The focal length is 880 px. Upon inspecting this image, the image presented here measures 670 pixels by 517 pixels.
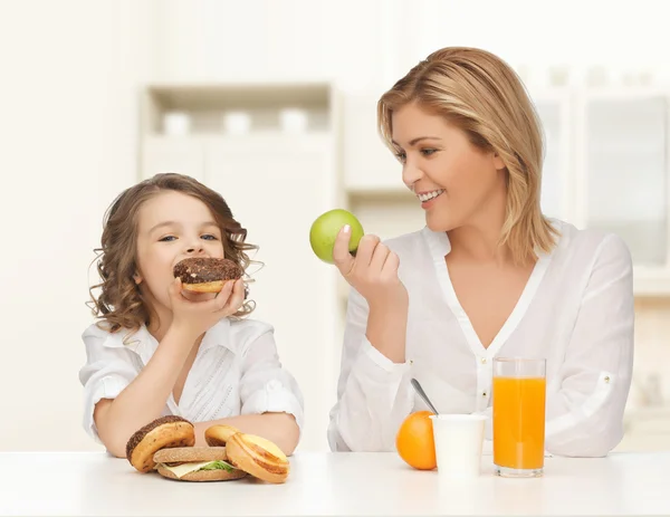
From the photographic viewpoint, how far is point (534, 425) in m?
1.12

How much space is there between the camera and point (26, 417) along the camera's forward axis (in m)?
2.79

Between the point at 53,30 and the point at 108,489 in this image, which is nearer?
the point at 108,489

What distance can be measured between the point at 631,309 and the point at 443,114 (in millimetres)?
520

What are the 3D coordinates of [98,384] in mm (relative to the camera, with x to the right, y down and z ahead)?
(-404, 216, 1499)

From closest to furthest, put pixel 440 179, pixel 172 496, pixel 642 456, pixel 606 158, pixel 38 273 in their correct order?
pixel 172 496
pixel 642 456
pixel 440 179
pixel 38 273
pixel 606 158

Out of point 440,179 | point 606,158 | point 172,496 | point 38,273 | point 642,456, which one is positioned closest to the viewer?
point 172,496

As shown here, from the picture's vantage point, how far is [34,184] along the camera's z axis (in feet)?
9.23

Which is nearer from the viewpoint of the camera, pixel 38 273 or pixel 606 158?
pixel 38 273

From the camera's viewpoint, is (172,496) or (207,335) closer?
(172,496)

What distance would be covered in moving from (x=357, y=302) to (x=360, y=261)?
0.35 metres

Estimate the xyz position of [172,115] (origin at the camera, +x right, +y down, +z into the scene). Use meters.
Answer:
(-0.75, -0.66, 4.02)

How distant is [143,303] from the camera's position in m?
1.71

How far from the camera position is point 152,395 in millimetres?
1432

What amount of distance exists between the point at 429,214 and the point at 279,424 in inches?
19.6

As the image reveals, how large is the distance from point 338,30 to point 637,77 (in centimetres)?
141

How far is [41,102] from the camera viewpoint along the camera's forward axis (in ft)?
9.55

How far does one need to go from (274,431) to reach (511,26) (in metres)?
3.16

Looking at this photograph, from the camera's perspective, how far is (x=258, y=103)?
13.6 feet

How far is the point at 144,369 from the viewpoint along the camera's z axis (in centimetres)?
146

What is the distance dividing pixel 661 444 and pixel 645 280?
701 millimetres

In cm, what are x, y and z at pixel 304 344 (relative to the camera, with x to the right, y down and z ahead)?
(-13, 37, 382)

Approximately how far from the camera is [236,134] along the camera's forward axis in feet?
12.8
